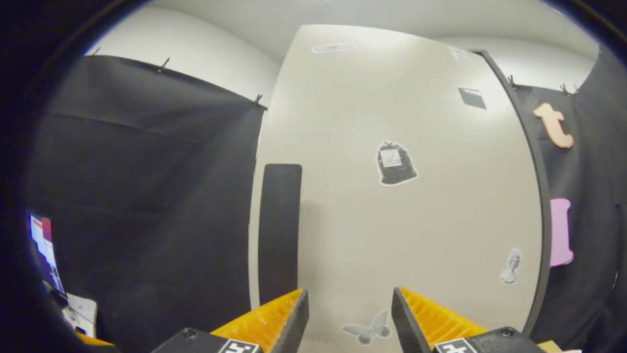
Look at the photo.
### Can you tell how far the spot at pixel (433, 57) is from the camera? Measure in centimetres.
29.7 cm

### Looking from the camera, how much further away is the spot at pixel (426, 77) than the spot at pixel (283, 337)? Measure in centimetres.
20.5 cm

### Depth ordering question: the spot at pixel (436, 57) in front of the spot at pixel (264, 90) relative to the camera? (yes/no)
Yes

